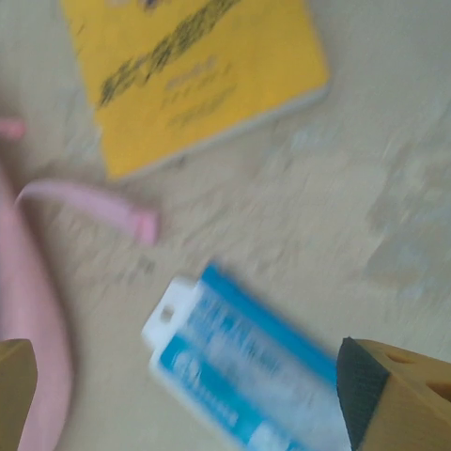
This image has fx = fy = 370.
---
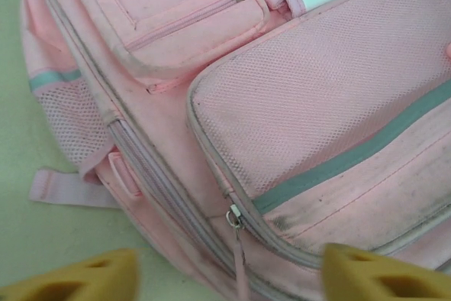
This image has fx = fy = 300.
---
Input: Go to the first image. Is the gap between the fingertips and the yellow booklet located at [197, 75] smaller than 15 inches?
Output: Yes
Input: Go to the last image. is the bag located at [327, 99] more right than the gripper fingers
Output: Yes
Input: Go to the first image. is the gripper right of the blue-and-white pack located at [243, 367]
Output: No
